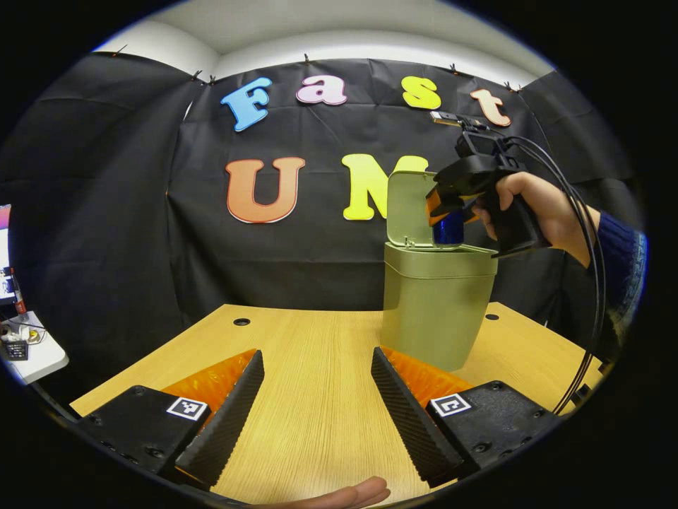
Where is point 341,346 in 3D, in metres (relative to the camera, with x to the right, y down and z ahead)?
(0.010, 0.254, 0.514)

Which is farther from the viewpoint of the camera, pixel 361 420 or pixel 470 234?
pixel 470 234

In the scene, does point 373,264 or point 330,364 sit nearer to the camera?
point 330,364

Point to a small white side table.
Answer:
(46, 359)

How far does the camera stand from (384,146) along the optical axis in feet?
2.850

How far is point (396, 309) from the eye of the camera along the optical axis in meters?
0.398

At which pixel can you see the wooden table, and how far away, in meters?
(307, 396), 0.319 meters

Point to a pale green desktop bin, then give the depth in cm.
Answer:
(438, 311), 35.2 cm

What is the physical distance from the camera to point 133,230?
21.86 inches

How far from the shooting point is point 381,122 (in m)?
0.850

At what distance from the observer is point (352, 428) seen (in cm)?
24.2

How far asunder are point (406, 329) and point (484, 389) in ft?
1.029

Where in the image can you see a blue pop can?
[450,230]

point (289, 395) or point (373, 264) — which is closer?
point (289, 395)

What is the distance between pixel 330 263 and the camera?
0.829 meters

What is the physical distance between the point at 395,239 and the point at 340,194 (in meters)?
0.402

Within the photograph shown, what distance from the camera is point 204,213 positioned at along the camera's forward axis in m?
0.760

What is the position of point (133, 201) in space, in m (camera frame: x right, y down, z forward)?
(-0.735, -0.229, 0.545)

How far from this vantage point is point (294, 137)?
824 millimetres

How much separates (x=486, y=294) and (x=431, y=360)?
17.6 cm

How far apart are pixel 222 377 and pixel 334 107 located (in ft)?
3.658
